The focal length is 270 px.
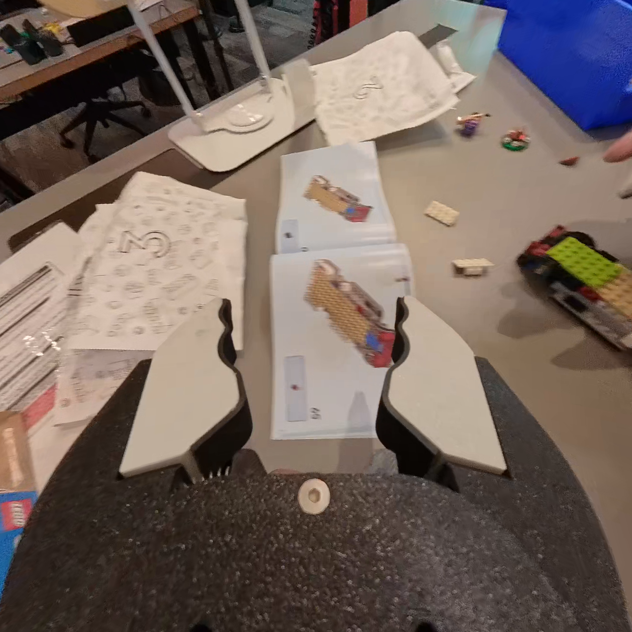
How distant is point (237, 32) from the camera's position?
2738mm

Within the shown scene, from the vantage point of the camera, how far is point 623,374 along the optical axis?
0.215m

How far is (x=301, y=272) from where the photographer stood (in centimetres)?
24.4

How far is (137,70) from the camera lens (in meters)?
1.177

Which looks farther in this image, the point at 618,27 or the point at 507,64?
the point at 507,64

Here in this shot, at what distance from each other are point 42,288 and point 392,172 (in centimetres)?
44.3

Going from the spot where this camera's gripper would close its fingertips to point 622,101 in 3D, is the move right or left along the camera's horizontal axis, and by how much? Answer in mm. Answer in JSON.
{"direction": "right", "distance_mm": 355}

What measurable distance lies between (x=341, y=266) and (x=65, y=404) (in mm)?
268

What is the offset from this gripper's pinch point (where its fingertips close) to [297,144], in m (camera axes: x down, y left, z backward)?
(-0.244, 0.027, -0.247)

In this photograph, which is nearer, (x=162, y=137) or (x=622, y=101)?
(x=622, y=101)

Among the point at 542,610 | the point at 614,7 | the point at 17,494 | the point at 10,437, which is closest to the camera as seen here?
the point at 542,610

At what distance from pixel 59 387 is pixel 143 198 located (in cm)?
19.1

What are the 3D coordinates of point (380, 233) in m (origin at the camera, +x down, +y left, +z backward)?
(-0.086, -0.068, -0.279)

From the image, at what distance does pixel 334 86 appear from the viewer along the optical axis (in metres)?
0.430

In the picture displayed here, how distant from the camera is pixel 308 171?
0.353m

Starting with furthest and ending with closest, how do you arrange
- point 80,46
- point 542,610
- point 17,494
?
point 80,46 > point 17,494 > point 542,610

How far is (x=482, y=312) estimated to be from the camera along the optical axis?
0.821ft

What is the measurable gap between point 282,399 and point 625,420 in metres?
0.265

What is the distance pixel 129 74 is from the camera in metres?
1.170

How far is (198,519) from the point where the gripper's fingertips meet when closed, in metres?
0.109

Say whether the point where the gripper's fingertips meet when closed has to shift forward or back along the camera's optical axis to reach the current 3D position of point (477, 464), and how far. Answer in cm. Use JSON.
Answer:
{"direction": "back", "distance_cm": 8.5}

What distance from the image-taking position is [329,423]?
0.710 feet

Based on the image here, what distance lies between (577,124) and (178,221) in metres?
0.520

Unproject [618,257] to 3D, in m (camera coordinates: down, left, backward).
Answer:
(-0.058, -0.300, -0.264)

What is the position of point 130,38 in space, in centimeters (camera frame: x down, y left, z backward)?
(-111.2, 74.2, -106.3)

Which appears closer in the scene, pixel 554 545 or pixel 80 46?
pixel 554 545

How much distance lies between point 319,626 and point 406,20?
2.779 feet
